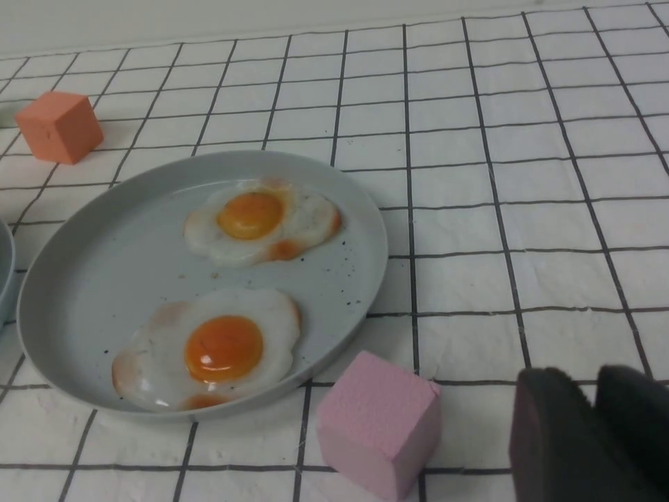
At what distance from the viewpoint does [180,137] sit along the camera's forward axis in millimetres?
451

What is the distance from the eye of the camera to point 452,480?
0.243m

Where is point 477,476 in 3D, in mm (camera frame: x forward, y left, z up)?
(243, -55, -87)

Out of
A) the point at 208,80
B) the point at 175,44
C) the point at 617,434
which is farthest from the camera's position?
the point at 175,44

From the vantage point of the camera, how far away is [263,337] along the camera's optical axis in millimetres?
294

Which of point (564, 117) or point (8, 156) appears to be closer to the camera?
point (564, 117)

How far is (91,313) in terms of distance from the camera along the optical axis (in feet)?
1.081

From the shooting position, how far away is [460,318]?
0.301 meters

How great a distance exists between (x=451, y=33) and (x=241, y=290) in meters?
0.312

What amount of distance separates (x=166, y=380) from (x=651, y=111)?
0.337 metres

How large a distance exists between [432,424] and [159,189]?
23.3 cm

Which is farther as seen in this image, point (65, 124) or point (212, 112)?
point (212, 112)

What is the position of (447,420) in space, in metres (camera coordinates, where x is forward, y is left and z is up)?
(0.262, -0.047, -0.070)

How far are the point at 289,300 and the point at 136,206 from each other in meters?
0.133

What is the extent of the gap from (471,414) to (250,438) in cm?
9.3

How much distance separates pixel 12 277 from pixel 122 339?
7.4 cm

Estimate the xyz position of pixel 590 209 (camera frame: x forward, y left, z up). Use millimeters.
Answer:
(347, -139, 22)

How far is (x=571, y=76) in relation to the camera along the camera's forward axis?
17.68 inches

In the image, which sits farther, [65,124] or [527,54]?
[527,54]

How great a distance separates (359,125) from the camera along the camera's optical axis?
17.14 inches

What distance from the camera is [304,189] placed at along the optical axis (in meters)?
0.374

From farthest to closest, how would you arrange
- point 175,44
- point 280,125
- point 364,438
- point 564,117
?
point 175,44 > point 280,125 > point 564,117 > point 364,438

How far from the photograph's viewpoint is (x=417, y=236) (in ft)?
1.139
